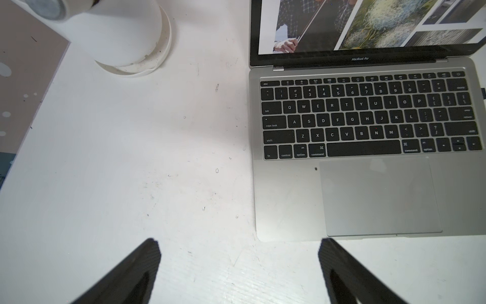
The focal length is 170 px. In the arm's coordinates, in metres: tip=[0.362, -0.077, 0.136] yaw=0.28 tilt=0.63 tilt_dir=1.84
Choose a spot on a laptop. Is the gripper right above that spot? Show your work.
Laptop: at (368, 114)
Going straight down, the gripper lands at: (239, 207)
Gap right in the picture: about 0.173 m
Gap up in the picture: about 0.112 m
Picture right, in the arm's axes = (cos(yaw), sin(yaw)) = (cos(0.28), sin(0.28)) = (0.961, 0.276)
Picture up, in the arm's axes = (-sin(yaw), cos(yaw)) = (-0.276, 0.961)
Move = gap right * picture right + gap up * picture up = 0.173 * (0.961, 0.276) + 0.112 * (-0.276, 0.961) = (0.135, 0.155) m
New position = tip + move = (0.362, -0.077) + (0.135, 0.155) = (0.497, 0.078) m
Distance to move = sqrt(0.135^2 + 0.155^2) = 0.206 m
Lined up (within 0.02 m)? 0.206 >= 0.02, so no
